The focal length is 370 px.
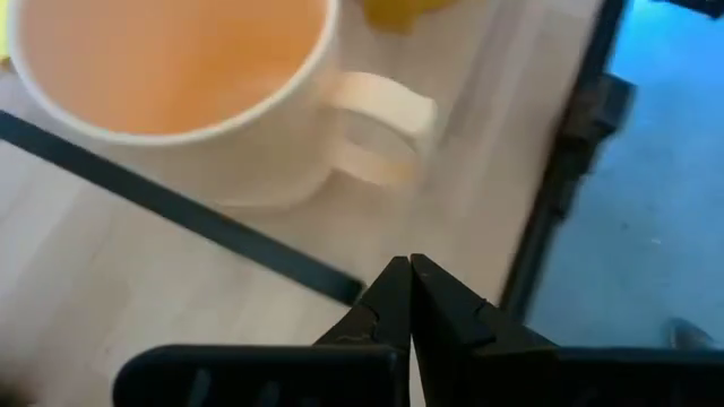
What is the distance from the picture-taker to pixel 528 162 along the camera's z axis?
344mm

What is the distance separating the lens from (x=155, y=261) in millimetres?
318

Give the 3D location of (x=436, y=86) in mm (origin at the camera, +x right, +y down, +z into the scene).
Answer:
(71, -119, 363)

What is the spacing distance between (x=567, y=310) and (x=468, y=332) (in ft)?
3.86

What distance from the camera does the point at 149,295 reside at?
0.31 metres

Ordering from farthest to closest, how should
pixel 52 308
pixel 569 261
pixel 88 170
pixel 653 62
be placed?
1. pixel 653 62
2. pixel 569 261
3. pixel 88 170
4. pixel 52 308

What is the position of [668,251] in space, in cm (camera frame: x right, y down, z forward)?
(91.8, 13.7, 109.6)

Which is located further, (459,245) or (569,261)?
(569,261)

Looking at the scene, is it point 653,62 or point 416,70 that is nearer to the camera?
point 416,70

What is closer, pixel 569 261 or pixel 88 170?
pixel 88 170

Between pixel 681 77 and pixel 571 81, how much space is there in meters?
1.28

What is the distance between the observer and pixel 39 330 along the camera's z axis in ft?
0.99

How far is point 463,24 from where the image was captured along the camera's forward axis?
381 mm

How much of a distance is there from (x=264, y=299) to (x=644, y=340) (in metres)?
1.18

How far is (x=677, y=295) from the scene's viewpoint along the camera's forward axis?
3.490ft

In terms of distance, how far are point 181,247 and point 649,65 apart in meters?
1.54

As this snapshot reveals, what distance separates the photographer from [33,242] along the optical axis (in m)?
0.32

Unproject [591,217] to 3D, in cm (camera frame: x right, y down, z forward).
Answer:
(69.6, 3.4, 111.8)

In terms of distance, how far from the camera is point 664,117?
1204mm

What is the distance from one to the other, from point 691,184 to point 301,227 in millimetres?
1371

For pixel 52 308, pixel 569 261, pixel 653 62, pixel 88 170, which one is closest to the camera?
pixel 52 308

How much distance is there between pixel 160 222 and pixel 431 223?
0.24 m

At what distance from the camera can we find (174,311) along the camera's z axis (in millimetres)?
307
